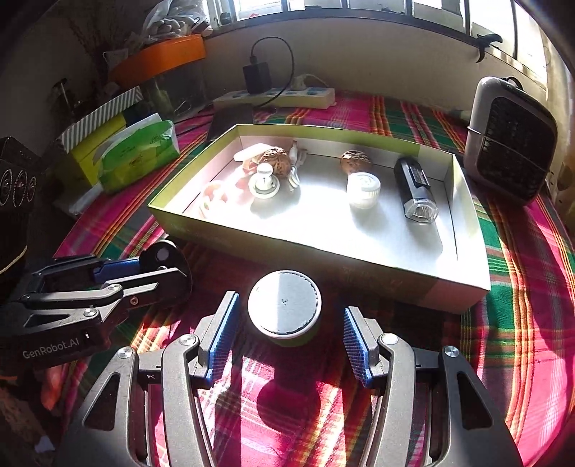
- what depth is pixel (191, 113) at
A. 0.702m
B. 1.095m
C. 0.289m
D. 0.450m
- D.
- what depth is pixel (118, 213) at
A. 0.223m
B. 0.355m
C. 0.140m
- A.
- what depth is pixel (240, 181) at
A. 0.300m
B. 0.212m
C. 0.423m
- B.
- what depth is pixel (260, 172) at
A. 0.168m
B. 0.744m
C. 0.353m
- A.
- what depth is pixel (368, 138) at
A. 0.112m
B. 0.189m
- B.
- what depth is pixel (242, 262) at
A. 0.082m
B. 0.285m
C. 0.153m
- C.
